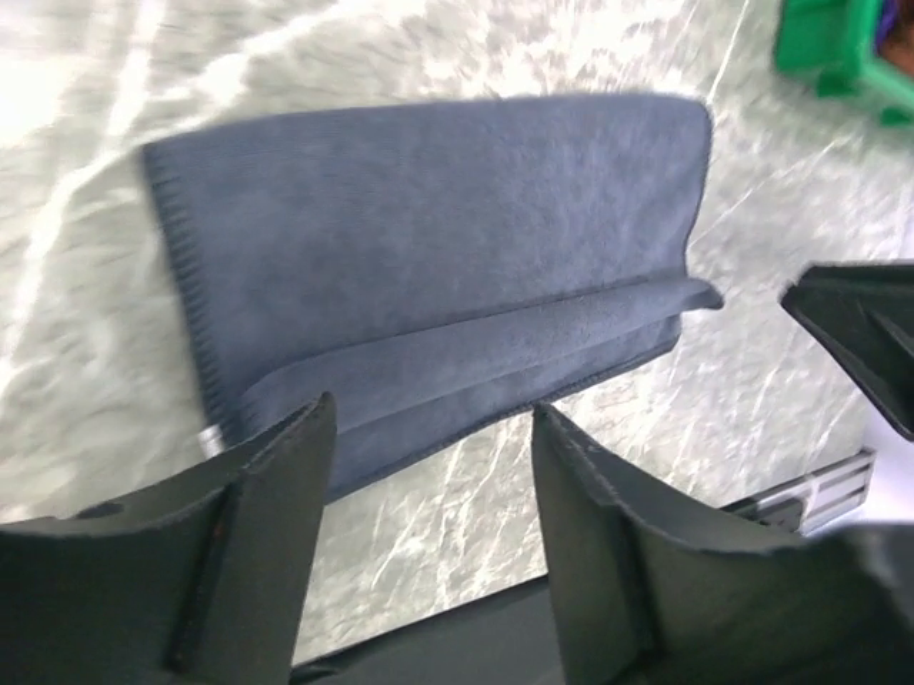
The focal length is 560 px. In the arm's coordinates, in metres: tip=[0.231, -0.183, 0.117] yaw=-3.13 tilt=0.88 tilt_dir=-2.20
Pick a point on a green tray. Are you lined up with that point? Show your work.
Green tray: at (826, 36)
Where the gripper would land, going straight down: (293, 342)
Offset right in the picture: about 0.345 m
Offset up in the picture: about 0.170 m
Picture right, in the arm's axes = (cos(yaw), sin(yaw)) = (cos(-3.13), sin(-3.13)) = (-1.000, -0.012)
Picture up, in the arm's axes = (-sin(yaw), cos(yaw)) = (0.012, -1.000)
Move = offset right * picture right + offset up * picture up = 0.345 * (-1.000, -0.012) + 0.170 * (0.012, -1.000) = (-0.343, -0.174) m
Target = tip + move = (0.231, -0.183) + (-0.343, -0.174) = (-0.112, -0.357) m
Distance to move = sqrt((-0.343)^2 + (-0.174)^2) = 0.385 m
Lined up (within 0.02 m)? 0.385 >= 0.02, so no
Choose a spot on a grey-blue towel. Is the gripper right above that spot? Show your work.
Grey-blue towel: at (446, 264)
Where the gripper would land, going straight down: (293, 342)
Offset right in the picture: about 0.075 m
Offset up in the picture: about 0.029 m
Picture right, in the arm's axes = (cos(yaw), sin(yaw)) = (cos(-3.13), sin(-3.13)) = (-1.000, -0.012)
Picture up, in the arm's axes = (-sin(yaw), cos(yaw)) = (0.012, -1.000)
Move = offset right * picture right + offset up * picture up = 0.075 * (-1.000, -0.012) + 0.029 * (0.012, -1.000) = (-0.075, -0.030) m
Target = tip + move = (0.231, -0.183) + (-0.075, -0.030) = (0.156, -0.213) m
Distance to move = sqrt((-0.075)^2 + (-0.030)^2) = 0.081 m
Lined up (within 0.02 m)? 0.081 >= 0.02, so no
